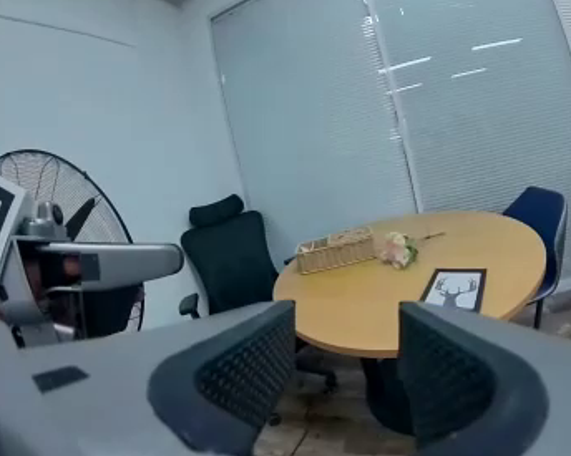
**Question:** Work out how far the surface at (503, 218) is from the camera's viewpoint.
**Answer:** 0.78 meters

**Question:** How much deeper does the surface at (301, 174) sit in the image than the surface at (467, 98)?
**Answer:** 0.54 meters

**Question:** Where along the depth axis is the surface at (556, 123), counting from the camera?
**Answer:** 0.73 meters

